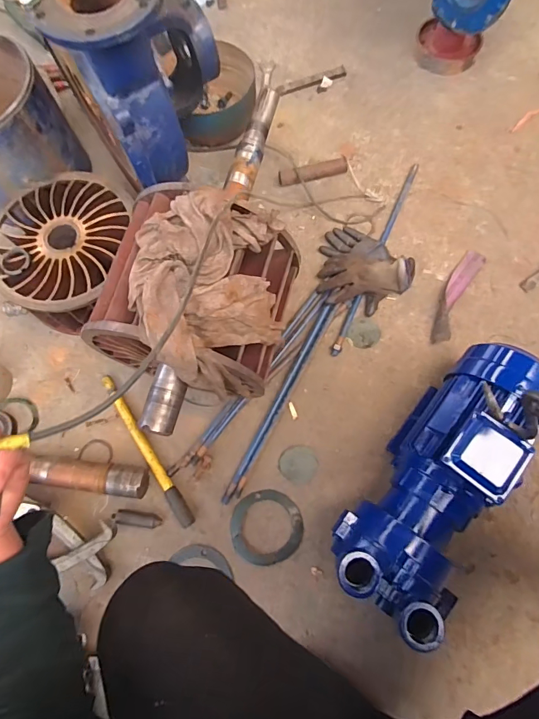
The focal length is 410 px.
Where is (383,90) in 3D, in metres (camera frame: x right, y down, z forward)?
(0.315, -0.743, 1.147)

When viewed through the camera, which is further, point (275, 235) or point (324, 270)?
point (324, 270)

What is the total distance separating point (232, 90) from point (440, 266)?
2.503 ft

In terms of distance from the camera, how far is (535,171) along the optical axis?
1.065m

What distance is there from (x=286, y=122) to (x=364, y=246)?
451mm

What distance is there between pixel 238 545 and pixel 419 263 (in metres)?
0.761

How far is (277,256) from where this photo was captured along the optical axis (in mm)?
771

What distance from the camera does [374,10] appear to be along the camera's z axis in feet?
3.956

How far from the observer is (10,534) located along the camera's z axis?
1.264 feet

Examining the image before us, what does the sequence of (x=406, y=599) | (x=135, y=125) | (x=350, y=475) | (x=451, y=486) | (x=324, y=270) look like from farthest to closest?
(x=324, y=270)
(x=350, y=475)
(x=135, y=125)
(x=451, y=486)
(x=406, y=599)

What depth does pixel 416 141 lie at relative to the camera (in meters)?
1.100

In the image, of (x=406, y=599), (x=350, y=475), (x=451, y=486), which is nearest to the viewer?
(x=406, y=599)

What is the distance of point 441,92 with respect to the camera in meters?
1.135

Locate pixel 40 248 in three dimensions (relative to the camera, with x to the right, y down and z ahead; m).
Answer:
(-0.485, -0.235, 0.888)

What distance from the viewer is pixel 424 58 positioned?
115.3 centimetres

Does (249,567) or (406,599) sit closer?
(406,599)

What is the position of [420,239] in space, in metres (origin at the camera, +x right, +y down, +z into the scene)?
(0.373, -0.296, 1.021)

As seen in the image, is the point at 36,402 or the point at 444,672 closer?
the point at 444,672

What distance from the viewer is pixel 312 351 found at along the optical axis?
0.926 m

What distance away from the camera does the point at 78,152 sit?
104.6cm

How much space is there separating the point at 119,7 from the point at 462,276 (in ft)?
2.683

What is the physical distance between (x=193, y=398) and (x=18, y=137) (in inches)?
25.60

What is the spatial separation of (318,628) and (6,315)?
0.966 metres
